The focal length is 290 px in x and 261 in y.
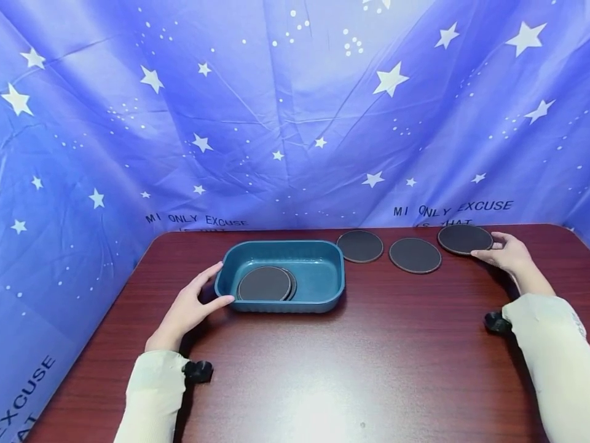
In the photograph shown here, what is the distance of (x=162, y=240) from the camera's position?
775 millimetres

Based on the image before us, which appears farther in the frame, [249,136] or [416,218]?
[416,218]

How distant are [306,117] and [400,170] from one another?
24.4 cm

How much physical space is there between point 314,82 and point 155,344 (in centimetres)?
51.0

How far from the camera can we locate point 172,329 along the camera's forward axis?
470 millimetres

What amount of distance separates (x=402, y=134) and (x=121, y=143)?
1.742ft

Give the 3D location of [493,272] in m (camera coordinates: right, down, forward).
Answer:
(0.397, 0.112, 0.562)

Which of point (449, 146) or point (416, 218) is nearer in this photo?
point (449, 146)

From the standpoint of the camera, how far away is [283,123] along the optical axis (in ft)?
1.577

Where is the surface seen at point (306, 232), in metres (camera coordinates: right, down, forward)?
(0.031, 0.032, 0.735)

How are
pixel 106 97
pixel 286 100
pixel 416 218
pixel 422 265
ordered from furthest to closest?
1. pixel 416 218
2. pixel 422 265
3. pixel 106 97
4. pixel 286 100

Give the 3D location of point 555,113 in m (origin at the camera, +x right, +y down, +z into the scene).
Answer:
(0.441, -0.202, 0.473)

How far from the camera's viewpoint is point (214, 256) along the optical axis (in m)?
0.692

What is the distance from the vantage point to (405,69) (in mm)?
403

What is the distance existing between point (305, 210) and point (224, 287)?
257 millimetres

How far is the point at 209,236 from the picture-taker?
0.761m

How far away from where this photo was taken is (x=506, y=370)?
430 millimetres

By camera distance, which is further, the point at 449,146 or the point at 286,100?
the point at 449,146

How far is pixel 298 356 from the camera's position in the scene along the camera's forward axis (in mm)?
488

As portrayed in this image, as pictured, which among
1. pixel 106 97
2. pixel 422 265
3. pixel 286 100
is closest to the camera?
pixel 286 100

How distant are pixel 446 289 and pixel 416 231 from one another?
0.569ft

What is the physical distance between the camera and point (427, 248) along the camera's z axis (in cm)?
62.7

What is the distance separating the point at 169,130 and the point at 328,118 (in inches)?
12.21
